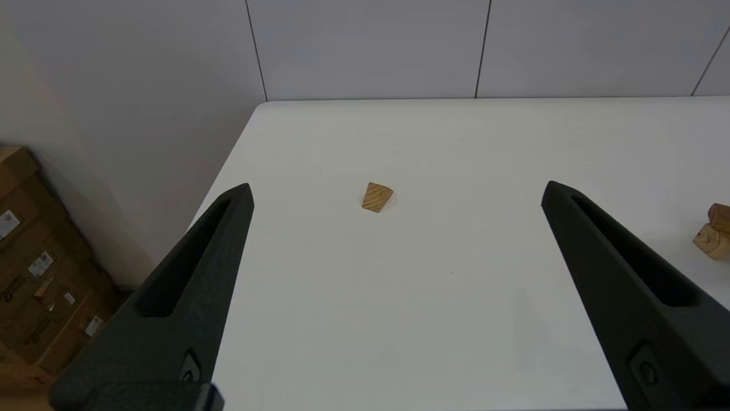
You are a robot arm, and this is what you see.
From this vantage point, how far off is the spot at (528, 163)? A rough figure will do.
About 560 mm.
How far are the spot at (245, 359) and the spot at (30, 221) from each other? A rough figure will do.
About 914 mm.
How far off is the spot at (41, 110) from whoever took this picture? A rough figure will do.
About 844 mm.
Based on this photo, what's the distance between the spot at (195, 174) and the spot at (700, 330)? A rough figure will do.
About 923 mm.
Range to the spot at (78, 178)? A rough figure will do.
About 965 mm.
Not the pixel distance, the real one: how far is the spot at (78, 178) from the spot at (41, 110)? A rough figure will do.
About 183 mm.
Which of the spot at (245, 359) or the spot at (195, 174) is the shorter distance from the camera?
The spot at (245, 359).
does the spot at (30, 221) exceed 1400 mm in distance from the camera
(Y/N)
N.
